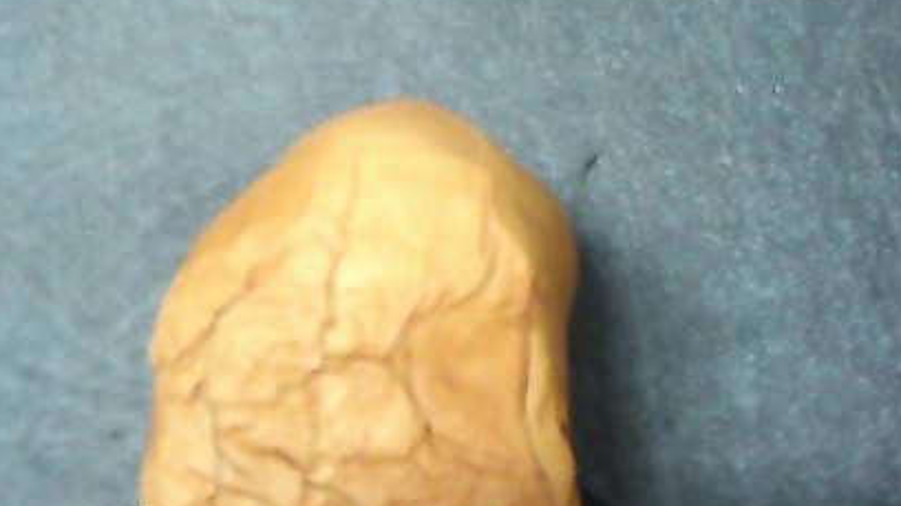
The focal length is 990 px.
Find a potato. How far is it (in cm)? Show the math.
Location: (361, 462)
Edges: (144, 459), (573, 459)
Size in pixels = 573 − 144 = 429 px
Actual size ≈ 4.2 cm
Depth = focal length × actual size / size in pixels = 990 × 4.2 / 429 = 9.7 cm
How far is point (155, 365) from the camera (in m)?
0.103
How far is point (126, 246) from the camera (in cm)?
15.3
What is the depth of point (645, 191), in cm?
15.0
